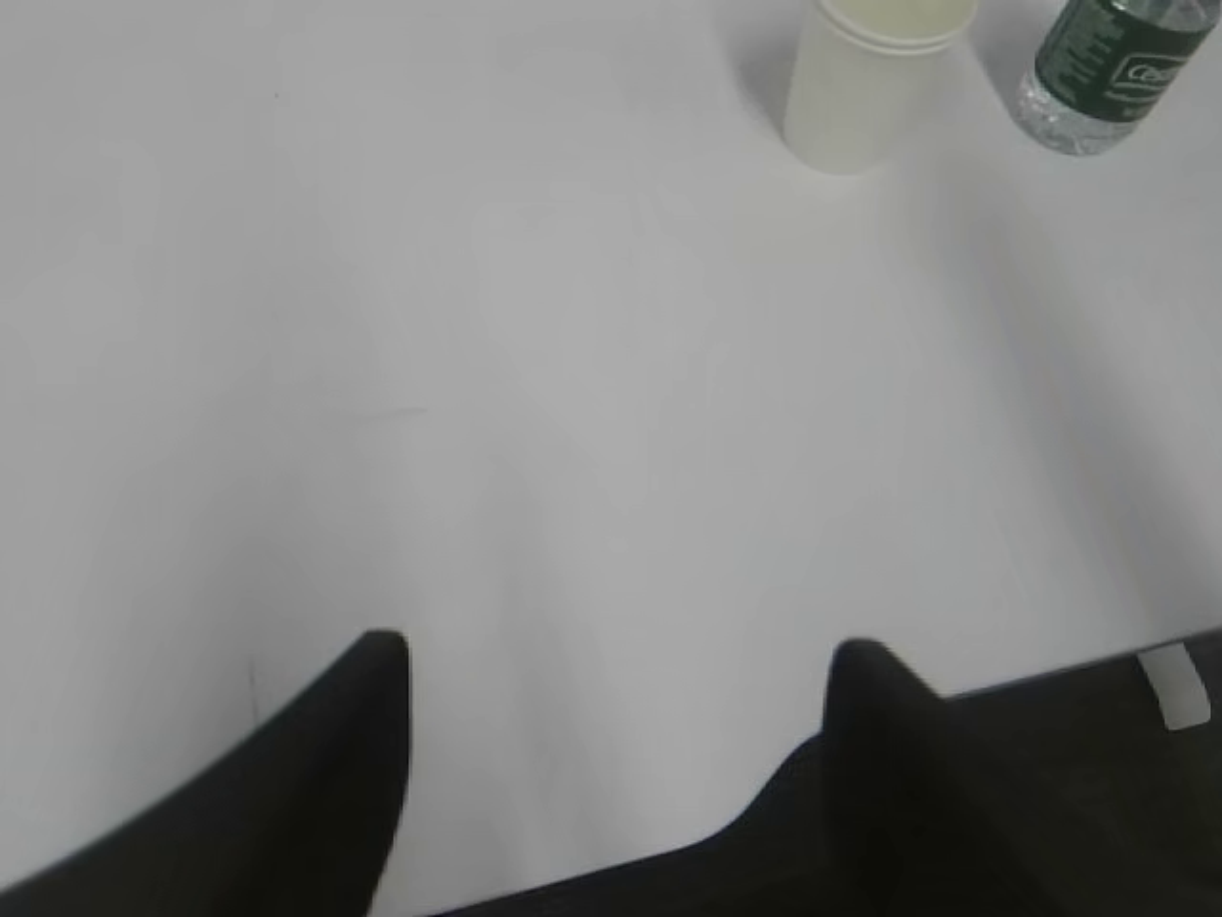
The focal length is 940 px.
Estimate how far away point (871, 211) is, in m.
0.437
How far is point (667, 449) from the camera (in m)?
0.367
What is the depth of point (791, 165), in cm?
44.7
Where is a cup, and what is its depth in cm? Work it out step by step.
Location: (862, 83)
Opposite edges: (795, 64), (926, 92)
Apparent size = √((926 - 795)² + (92 - 64)²) = 134 px
Physical size ≈ 5.7 cm
Distance from the camera = focal length · physical size / apparent size = 940 · 5.7 / 134 = 40.0 cm
